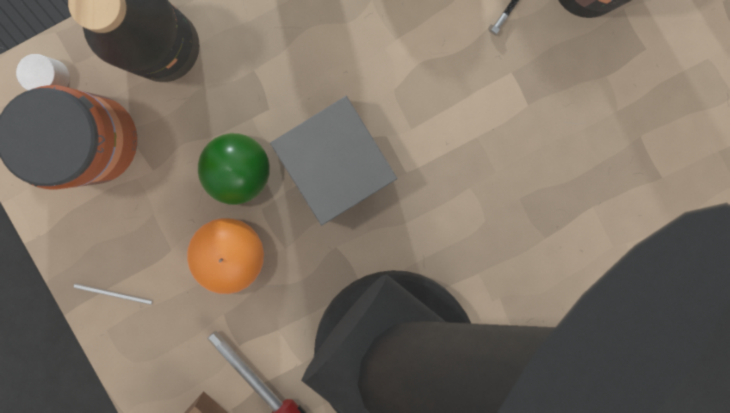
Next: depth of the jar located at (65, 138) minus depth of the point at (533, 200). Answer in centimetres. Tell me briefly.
Looks like -15.2cm.
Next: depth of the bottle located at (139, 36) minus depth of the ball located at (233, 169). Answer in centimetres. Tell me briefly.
Looks like -11.8cm.
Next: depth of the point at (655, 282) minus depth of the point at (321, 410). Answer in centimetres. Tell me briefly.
Looks like -58.4cm.
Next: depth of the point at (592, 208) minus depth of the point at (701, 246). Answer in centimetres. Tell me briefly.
Looks like 59.1cm.
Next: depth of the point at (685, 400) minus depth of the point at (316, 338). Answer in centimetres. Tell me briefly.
Looks like -60.1cm.
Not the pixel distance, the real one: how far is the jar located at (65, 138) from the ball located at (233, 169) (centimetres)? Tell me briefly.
Around 13.6cm, point to point.
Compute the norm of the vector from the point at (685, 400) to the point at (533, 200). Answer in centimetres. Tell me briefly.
approx 63.7cm
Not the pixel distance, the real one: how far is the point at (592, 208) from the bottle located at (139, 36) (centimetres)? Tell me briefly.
Somewhere around 39.7cm.
